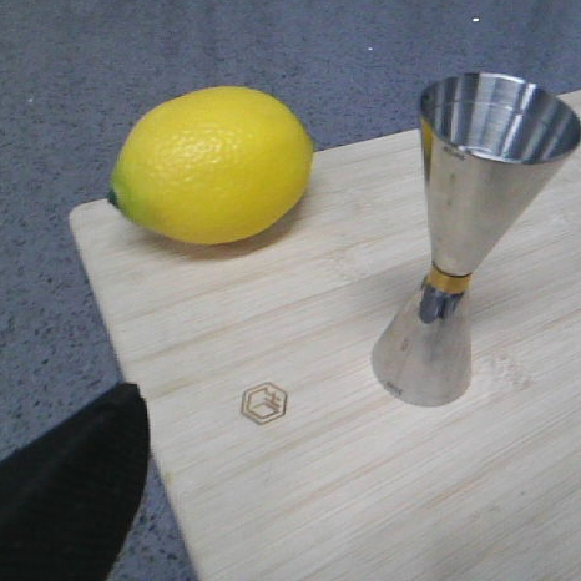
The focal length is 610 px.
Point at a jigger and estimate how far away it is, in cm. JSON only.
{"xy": [496, 135], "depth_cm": 18.8}
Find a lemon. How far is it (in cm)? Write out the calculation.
Location: (212, 166)
Opposite edges: (129, 133), (302, 195)
Span in pixels = √((302 − 129)² + (195 − 133)²) = 184 px
True span ≈ 7.6 cm
Distance = focal length × true span ÷ span in pixels = 610 × 7.6 ÷ 184 = 25.2 cm
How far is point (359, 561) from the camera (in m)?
0.19
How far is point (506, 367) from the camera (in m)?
0.26
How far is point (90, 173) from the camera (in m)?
0.34
